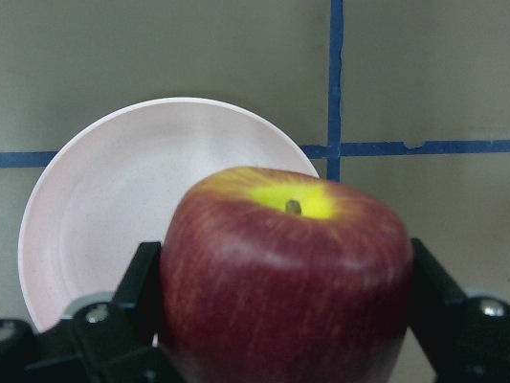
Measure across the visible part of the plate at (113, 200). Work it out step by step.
Physical span ≈ 16.7 cm
Edge pixels: (17, 260), (260, 117)
Span in pixels = √((260 - 17)² + (260 - 117)²) = 282 px
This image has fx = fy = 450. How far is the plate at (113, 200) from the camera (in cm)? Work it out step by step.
Distance from the camera = focal length × physical span / span in pixels = 450 × 16.7 / 282 = 26.6 cm
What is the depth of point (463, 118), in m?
0.332
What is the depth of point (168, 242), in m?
0.125
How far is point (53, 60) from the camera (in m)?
0.281
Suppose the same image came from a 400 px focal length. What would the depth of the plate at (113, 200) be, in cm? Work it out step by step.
Distance from the camera = focal length × physical span / span in pixels = 400 × 16.7 / 282 = 23.7 cm
